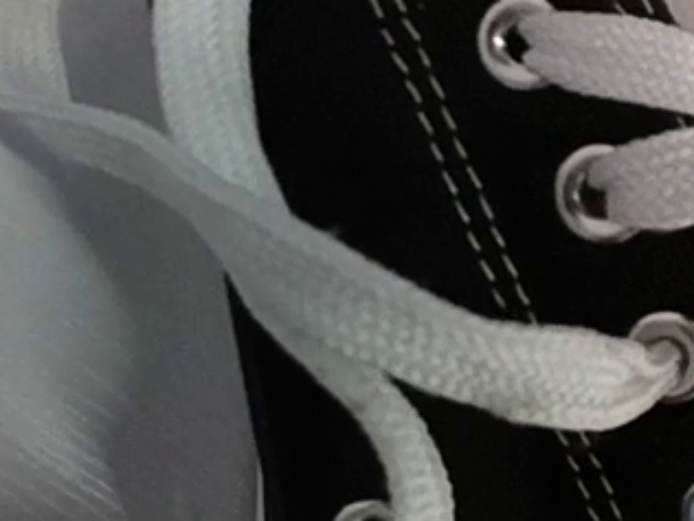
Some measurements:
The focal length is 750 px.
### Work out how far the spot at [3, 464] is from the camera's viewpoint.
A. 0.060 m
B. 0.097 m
B.

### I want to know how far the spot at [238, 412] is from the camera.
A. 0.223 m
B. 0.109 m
B.

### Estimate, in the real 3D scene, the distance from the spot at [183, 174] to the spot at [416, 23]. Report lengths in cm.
2.8 cm

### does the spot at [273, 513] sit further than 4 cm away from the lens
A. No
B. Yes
B.

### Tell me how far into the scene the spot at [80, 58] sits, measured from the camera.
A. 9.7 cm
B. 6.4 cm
A.

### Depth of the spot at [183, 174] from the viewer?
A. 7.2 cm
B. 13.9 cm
A.

